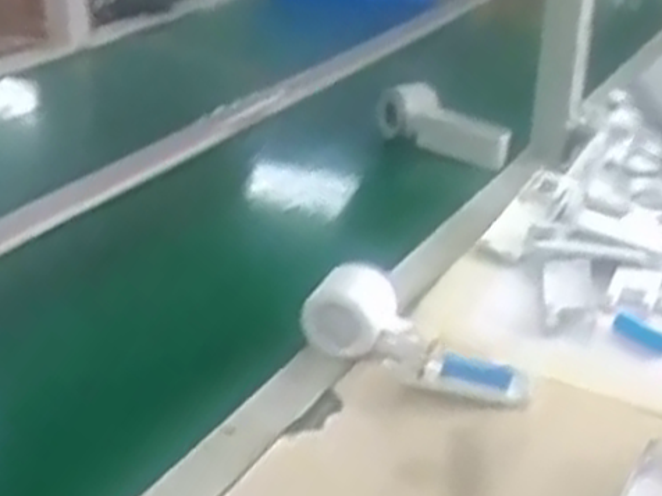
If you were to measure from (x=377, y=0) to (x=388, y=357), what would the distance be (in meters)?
1.226

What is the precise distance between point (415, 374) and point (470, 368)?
39 mm

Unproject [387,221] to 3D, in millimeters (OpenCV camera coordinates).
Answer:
(64, -30, 1255)

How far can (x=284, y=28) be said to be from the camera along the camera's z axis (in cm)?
183.6

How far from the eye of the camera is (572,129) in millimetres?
1106

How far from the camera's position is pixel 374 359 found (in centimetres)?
76.8

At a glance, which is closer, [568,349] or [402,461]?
[402,461]

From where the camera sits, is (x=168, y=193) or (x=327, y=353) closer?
(x=327, y=353)

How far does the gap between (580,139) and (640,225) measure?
0.721ft

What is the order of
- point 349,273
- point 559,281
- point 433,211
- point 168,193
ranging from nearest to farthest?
1. point 349,273
2. point 559,281
3. point 433,211
4. point 168,193

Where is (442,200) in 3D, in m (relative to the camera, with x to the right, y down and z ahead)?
(0.121, -0.051, 1.181)

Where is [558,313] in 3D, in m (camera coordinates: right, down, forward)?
(0.172, 0.049, 0.825)

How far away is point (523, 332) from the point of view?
32.31 inches

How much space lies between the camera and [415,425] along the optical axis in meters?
0.710

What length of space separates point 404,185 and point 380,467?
562 mm

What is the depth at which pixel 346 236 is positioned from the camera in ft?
4.315

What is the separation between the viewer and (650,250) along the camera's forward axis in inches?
35.43

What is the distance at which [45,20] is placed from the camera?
1.462 meters

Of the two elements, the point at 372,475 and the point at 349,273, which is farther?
the point at 349,273

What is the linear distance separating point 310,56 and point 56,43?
20.46 inches

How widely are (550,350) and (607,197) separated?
0.662 ft

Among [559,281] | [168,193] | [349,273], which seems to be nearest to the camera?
[349,273]

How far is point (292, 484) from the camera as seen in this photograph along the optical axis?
26.14 inches
